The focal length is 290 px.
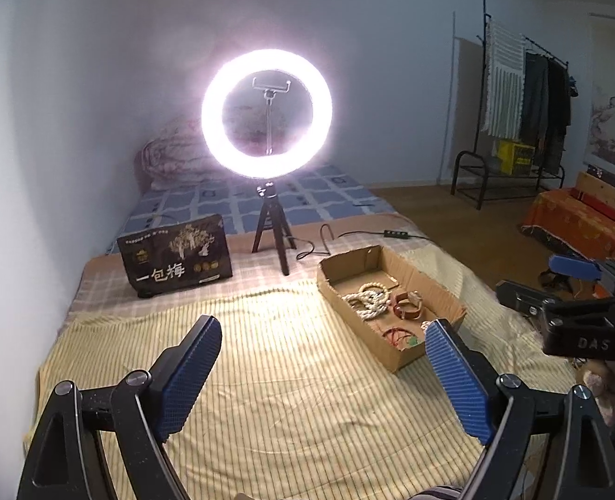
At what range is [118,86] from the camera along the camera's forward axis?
0.831 m

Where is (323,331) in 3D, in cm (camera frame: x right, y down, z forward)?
(2.7, 14.2, 49.0)

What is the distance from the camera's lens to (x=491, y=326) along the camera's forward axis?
0.466 meters

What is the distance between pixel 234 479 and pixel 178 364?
30.9cm

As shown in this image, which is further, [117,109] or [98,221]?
[117,109]

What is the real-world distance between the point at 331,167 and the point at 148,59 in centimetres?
127.9

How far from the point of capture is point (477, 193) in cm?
203.1

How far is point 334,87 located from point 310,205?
1.115 metres

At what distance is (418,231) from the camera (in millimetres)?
826

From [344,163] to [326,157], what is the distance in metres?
0.148

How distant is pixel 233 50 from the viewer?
4.433ft

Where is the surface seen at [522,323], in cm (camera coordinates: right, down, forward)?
(45.1, 15.9, 46.7)

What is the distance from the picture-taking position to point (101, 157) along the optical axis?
29.50 inches

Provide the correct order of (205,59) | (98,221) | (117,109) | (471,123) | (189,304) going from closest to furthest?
(189,304), (98,221), (117,109), (205,59), (471,123)

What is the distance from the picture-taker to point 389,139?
1962 mm

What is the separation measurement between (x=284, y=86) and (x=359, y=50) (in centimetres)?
154.1

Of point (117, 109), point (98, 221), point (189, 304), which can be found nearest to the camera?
point (189, 304)

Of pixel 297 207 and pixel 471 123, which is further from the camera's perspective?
pixel 471 123

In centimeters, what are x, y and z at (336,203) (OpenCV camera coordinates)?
(10.6, -17.1, 104.1)

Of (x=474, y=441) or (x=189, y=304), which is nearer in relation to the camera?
(x=474, y=441)

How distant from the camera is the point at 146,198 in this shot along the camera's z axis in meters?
1.150

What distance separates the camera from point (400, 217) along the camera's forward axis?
90.6cm

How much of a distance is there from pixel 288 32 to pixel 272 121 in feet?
4.512
